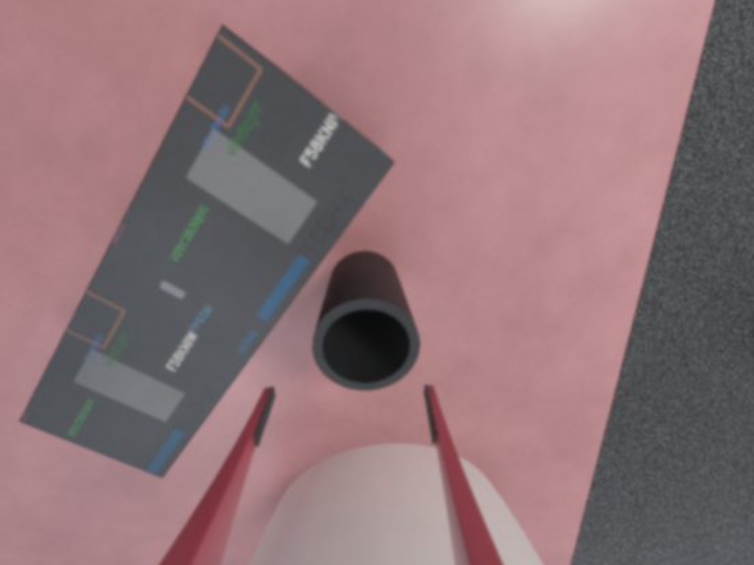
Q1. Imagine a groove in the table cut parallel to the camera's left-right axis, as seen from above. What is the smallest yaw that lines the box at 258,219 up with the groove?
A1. 53 degrees

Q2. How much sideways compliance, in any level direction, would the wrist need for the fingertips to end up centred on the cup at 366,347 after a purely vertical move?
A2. 0.7 cm

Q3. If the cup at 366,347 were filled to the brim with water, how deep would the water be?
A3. 6.9 cm

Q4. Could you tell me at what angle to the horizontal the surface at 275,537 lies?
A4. 78 degrees

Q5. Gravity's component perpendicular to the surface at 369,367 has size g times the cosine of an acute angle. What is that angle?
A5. 88 degrees

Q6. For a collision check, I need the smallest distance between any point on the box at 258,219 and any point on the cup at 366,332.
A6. 1.8 cm

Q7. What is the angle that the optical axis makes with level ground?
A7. 66 degrees

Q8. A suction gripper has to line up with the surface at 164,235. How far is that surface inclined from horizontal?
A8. 0 degrees

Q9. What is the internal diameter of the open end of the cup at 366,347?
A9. 4.1 cm

